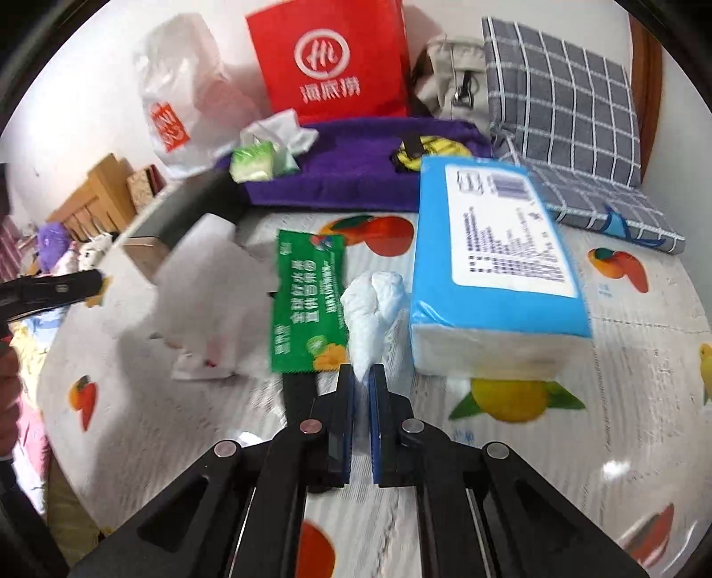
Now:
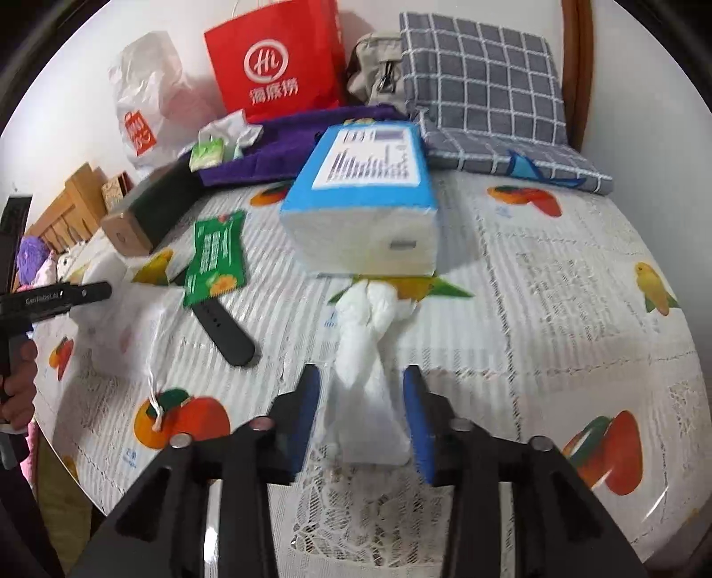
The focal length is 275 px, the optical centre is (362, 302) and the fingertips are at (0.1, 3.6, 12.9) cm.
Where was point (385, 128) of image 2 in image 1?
[500, 174]
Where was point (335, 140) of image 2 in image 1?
[447, 185]
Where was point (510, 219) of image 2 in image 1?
[611, 299]
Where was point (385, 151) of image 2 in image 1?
[521, 223]
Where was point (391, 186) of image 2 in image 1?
[551, 298]
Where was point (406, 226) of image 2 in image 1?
[557, 348]
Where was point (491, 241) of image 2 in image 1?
[597, 331]
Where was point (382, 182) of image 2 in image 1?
[541, 292]
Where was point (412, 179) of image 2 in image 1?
[569, 288]
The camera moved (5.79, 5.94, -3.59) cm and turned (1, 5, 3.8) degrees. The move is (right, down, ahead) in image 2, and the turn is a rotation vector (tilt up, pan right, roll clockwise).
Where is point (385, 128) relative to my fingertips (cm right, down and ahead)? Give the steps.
In image 1: (500, 174)
Lens distortion: too large to triangulate
Depth ≈ 20.9 cm
Right of the camera ≈ 2.1 cm
Down from the camera ≈ -15.5 cm
Offset = (right, down, depth) − fingertips = (2.1, -15.5, 20.9) − (0.1, 3.6, 12.9) = (2.0, -19.1, 8.0) cm
Between the fingers? no
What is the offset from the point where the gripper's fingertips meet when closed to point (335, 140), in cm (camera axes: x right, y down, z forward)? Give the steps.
In image 1: (447, 185)
Lens distortion: too large to triangulate
Depth ≈ 20.2 cm
Right of the camera ≈ -2.2 cm
Down from the camera ≈ -13.7 cm
Offset = (right, down, depth) − fingertips = (-2.2, -13.7, 20.2) − (0.1, 3.6, 12.9) = (-2.3, -17.3, 7.3) cm
Between the fingers? no
